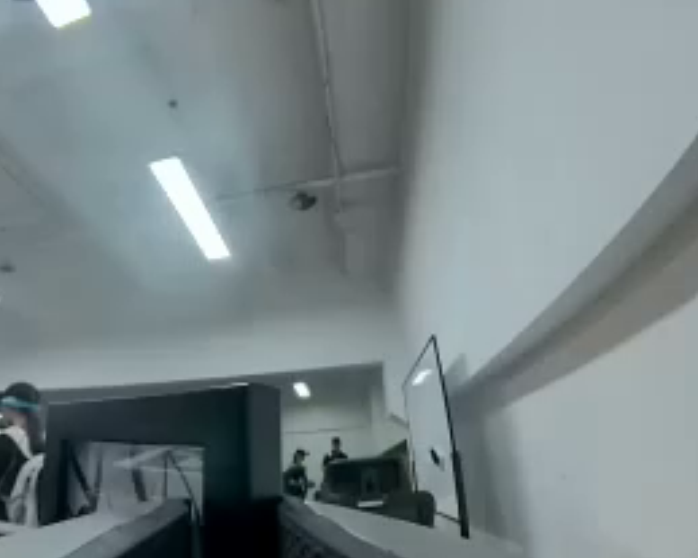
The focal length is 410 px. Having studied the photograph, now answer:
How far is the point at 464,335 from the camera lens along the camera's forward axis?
210.5cm

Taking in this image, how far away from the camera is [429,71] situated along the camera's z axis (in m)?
2.012

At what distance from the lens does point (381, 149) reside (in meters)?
2.945

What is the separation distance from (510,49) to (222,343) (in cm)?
377.2

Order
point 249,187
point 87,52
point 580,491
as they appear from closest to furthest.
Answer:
1. point 580,491
2. point 87,52
3. point 249,187

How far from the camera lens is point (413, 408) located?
9.066 feet

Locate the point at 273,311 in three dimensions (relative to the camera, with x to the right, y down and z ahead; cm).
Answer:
(-79.5, 34.6, 432.9)

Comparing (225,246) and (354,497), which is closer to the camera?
(354,497)

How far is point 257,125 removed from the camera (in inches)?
108.56

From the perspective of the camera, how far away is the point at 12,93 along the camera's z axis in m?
2.067

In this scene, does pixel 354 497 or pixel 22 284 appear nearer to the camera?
pixel 354 497

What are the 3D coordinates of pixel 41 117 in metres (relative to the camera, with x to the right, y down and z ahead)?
(-2.127, -1.249, 2.291)

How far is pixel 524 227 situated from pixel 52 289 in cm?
490.2

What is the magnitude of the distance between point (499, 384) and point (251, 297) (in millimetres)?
2947

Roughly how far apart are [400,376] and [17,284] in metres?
4.617

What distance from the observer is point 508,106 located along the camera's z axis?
132.6cm

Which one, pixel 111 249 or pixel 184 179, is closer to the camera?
pixel 184 179

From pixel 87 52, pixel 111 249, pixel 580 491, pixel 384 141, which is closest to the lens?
pixel 580 491

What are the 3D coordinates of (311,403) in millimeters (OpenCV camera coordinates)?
(-413, 1498, 4826)

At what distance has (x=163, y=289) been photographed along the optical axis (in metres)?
4.363

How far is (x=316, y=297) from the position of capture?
14.381 feet

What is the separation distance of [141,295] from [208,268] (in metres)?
1.039

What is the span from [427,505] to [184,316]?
3558 millimetres
